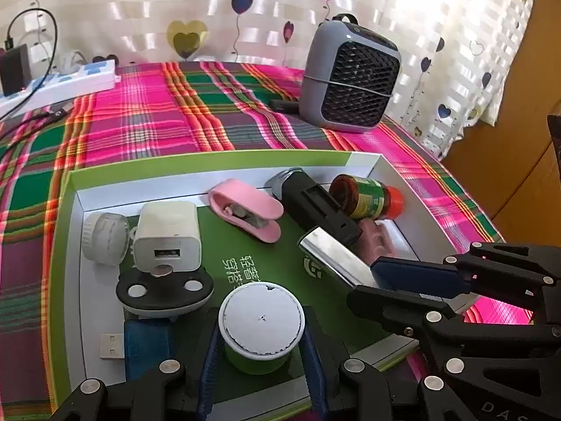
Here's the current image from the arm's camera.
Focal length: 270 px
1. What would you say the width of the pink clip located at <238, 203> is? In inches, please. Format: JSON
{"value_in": 1.0}
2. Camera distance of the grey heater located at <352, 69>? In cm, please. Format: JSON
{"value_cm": 22.7}
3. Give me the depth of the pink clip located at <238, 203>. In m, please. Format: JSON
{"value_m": 0.152}
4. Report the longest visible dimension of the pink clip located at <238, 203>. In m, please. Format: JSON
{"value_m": 0.046}
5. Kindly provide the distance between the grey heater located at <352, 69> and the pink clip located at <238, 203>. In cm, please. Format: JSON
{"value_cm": 20.9}
